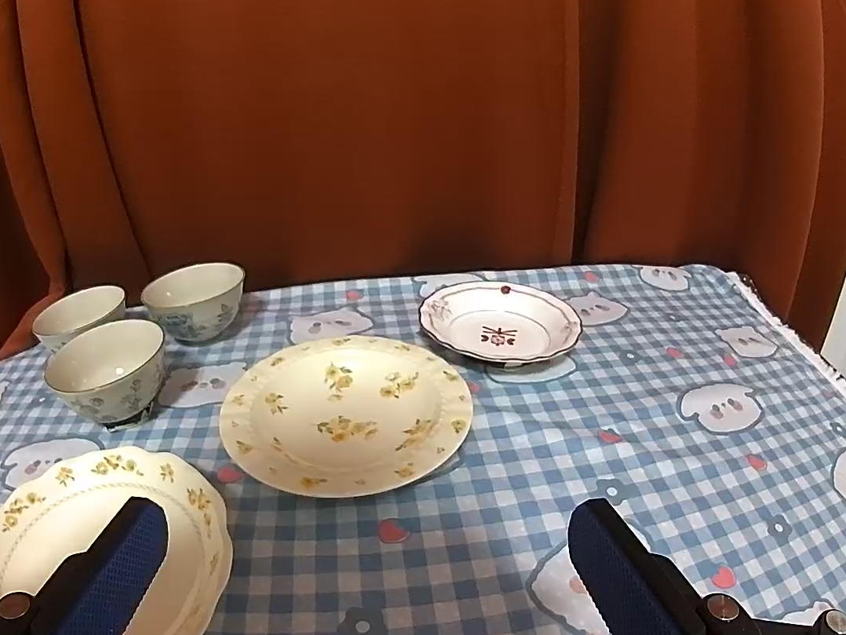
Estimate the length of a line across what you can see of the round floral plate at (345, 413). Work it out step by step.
Actual span ≈ 20.3 cm
Edges: (220, 429), (472, 405)
Apparent span = √((472 − 220)² + (429 − 405)²) = 253 px
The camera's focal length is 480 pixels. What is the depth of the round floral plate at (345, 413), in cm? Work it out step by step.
Depth = focal length × actual span ÷ apparent span = 480 × 20.3 ÷ 253 = 38.5 cm
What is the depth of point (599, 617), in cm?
24.7
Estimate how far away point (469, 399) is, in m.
0.39
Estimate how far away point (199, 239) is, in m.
0.61
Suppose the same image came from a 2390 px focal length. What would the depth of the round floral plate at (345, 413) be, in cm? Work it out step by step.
Depth = focal length × actual span ÷ apparent span = 2390 × 20.3 ÷ 253 = 191.8 cm
